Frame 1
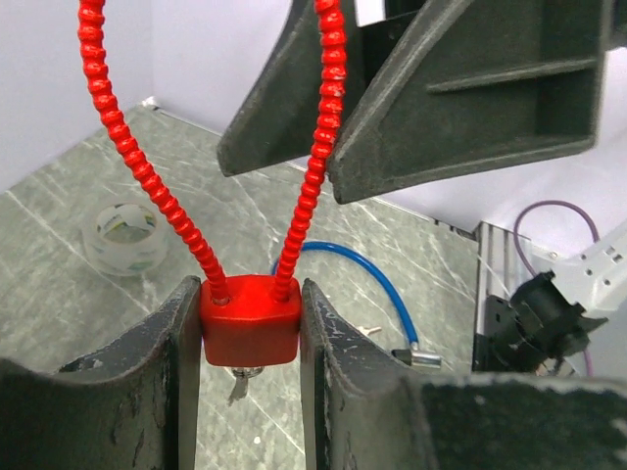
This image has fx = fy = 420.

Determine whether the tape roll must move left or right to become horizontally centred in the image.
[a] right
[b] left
a
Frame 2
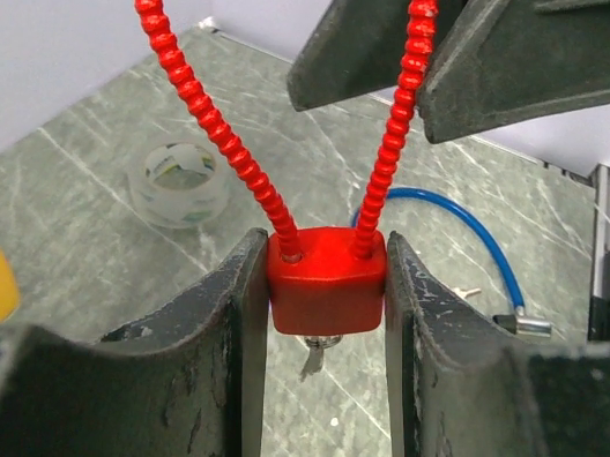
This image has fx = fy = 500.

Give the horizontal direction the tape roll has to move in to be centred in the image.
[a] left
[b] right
b
